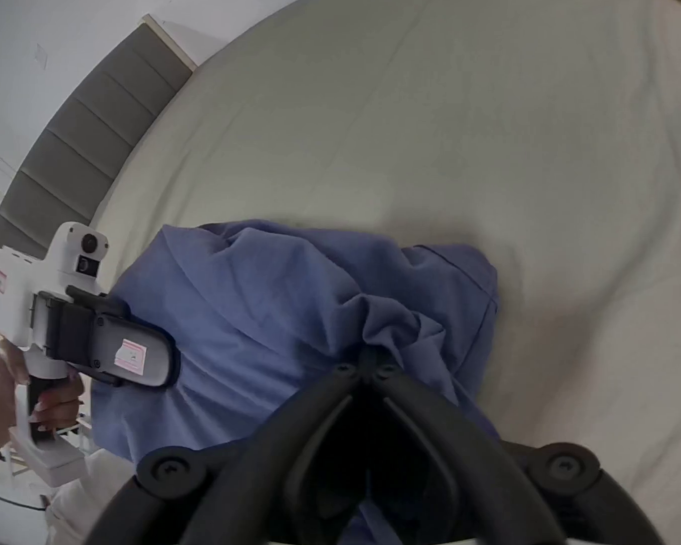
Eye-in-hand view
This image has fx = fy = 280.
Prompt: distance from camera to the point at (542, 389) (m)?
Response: 0.089

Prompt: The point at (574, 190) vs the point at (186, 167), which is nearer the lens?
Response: point at (574, 190)

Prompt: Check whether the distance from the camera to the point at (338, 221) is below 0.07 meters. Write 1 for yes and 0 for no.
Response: 0

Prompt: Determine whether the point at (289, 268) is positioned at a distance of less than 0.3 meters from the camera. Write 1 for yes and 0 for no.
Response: 1

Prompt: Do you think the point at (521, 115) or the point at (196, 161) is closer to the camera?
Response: point at (521, 115)

